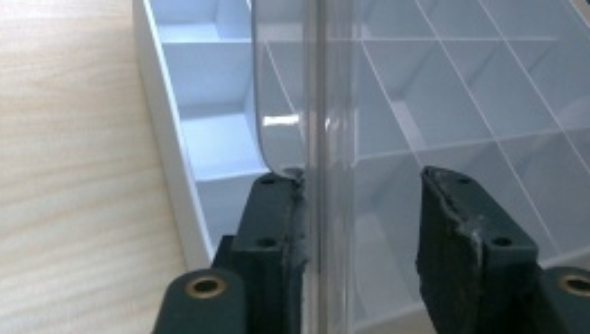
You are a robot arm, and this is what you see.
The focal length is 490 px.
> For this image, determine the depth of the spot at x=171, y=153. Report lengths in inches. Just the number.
9.2
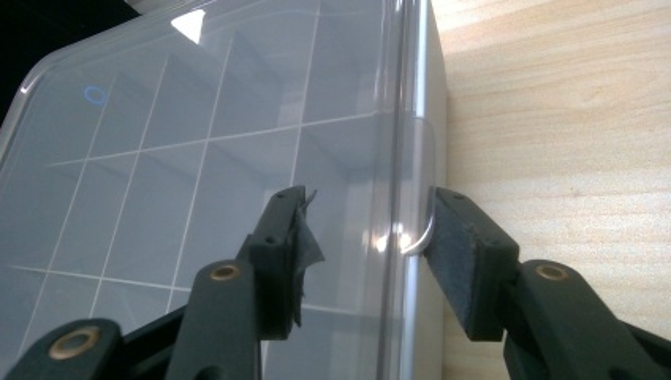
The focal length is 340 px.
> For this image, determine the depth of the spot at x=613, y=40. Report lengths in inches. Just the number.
6.4
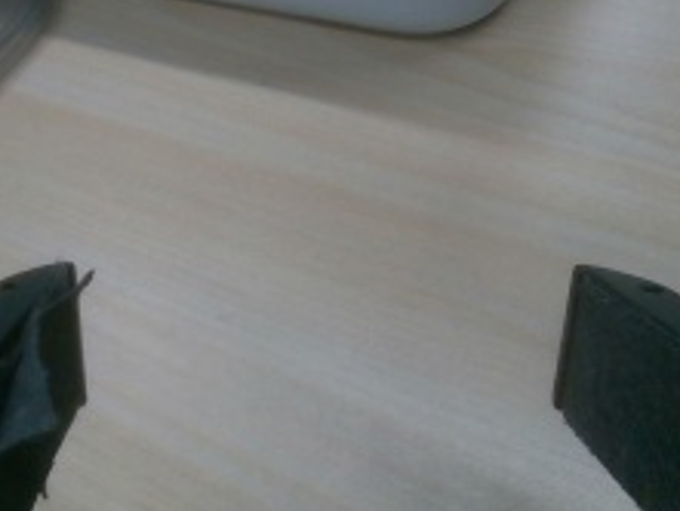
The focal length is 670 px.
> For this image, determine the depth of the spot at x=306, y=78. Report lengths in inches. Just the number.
8.3
